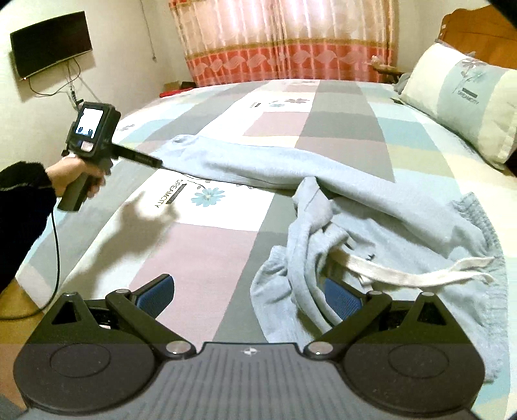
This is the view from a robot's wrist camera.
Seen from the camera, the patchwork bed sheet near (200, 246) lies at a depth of 38.8 cm.
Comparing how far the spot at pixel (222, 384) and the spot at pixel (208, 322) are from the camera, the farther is the spot at pixel (208, 322).
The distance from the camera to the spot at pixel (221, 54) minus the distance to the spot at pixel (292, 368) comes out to 204.2 cm.
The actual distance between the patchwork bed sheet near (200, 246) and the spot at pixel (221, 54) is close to 249.2 cm.
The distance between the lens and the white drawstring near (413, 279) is 23.7 cm.
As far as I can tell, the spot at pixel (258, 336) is 26.2 cm from the camera.
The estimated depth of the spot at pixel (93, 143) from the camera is 29.4 cm.
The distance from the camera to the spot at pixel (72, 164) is 29.9 cm.
